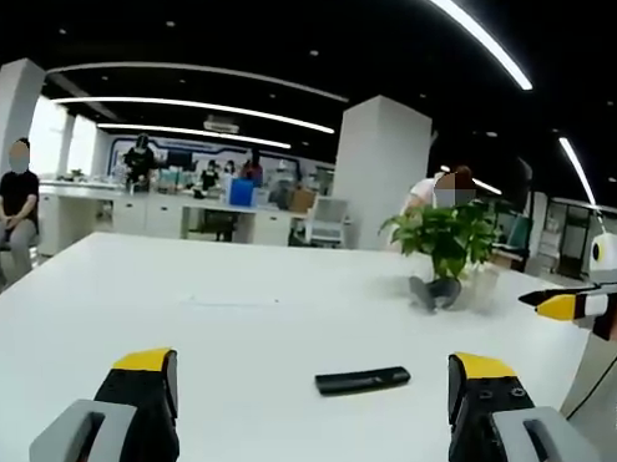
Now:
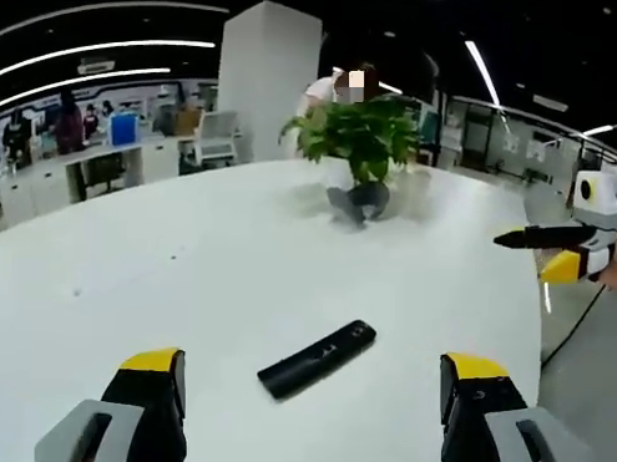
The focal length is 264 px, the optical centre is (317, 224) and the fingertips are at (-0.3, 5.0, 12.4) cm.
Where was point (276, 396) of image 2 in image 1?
[324, 394]
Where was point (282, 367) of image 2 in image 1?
[334, 378]
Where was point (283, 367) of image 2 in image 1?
[335, 378]
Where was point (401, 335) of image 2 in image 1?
[433, 384]
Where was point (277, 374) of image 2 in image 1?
[329, 381]
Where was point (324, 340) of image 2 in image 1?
[371, 372]
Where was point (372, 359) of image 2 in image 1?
[402, 393]
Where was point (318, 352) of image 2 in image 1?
[364, 377]
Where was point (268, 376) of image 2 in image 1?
[322, 381]
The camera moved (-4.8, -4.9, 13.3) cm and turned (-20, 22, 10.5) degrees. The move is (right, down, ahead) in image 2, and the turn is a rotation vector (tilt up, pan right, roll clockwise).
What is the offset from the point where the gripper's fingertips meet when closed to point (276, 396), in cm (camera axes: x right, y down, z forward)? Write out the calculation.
In image 1: (324, 394)
Lens distortion: noticeable, but triangulation still works here
Corrected for the turn = (324, 394) rotated by (20, -22, -10.5) degrees = (245, 293)
Parallax in y = 293 - 396 = -103 px
Pixels from centre = 293 - 224 = 69 px
Depth = (focal length × move down - pixels from centre × move ahead) / parallax = (264 × (-4.9) - 69 × 13.3) / (-103) = (-1293.6 - 917.7) / (-103) = -2211.3 / (-103) = 21.5 cm
Right of the camera ≈ -4.0 cm
Down from the camera ≈ 16.8 cm
Offset = (right, down, depth) - fingertips = (-4.0, 16.8, 21.5) - (-0.3, 5.0, 12.4) = (-3.7, 11.8, 9.1) cm
Between the fingers? no
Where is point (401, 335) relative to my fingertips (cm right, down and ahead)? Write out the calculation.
In image 1: (433, 384)
Lens distortion: too large to triangulate
Estimated depth ≈ 31.0 cm
Right of the camera ≈ 11.0 cm
Down from the camera ≈ 14.5 cm
Offset = (right, down, depth) - fingertips = (11.0, 14.5, 31.0) - (-0.3, 5.0, 12.4) = (11.3, 9.5, 18.6) cm
Between the fingers? no
